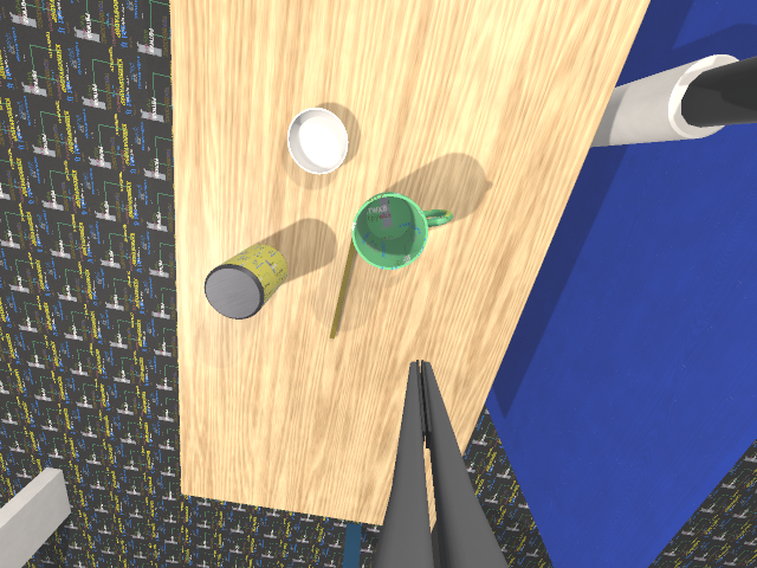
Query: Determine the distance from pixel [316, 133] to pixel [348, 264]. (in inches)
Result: 7.2
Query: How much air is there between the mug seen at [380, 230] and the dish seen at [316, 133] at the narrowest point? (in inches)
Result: 2.3
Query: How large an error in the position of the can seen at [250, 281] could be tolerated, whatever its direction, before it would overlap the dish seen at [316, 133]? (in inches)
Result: 4.9
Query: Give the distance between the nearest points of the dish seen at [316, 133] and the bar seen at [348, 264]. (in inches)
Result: 3.5
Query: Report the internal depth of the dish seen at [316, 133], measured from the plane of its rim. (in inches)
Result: 0.6
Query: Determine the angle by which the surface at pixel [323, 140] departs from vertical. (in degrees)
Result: 90
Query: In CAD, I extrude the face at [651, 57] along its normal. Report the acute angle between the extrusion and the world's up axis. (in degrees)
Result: 90
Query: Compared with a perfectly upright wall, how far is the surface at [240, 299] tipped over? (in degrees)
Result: 90
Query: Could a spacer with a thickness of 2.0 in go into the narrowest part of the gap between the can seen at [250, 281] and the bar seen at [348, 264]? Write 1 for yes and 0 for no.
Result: 1
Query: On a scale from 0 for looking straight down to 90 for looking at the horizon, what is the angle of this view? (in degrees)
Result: 21
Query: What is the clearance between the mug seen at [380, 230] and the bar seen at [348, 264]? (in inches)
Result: 0.5
